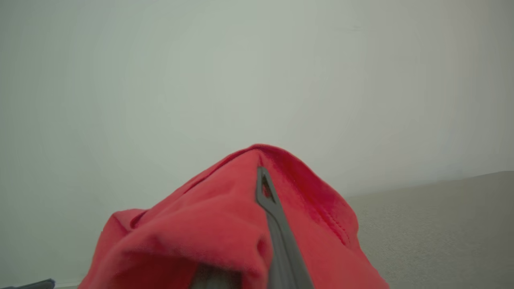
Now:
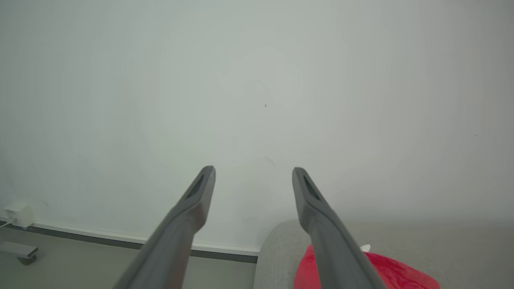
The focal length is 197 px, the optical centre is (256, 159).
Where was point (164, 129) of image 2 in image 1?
[123, 155]
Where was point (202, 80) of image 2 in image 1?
[156, 105]
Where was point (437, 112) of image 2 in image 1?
[344, 107]
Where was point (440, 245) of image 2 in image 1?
[371, 202]
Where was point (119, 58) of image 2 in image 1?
[72, 93]
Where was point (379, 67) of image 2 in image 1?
[296, 80]
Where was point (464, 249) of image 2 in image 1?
[388, 200]
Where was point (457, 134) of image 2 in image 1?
[363, 122]
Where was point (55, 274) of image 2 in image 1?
out of view
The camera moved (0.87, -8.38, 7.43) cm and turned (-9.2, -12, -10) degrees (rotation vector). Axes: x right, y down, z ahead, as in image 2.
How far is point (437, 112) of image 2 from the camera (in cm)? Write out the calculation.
In image 1: (344, 107)
Lens distortion: too large to triangulate
Depth ≈ 45.0 cm
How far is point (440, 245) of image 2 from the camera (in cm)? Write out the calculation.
In image 1: (371, 202)
Lens distortion: too large to triangulate
Depth ≈ 39.3 cm
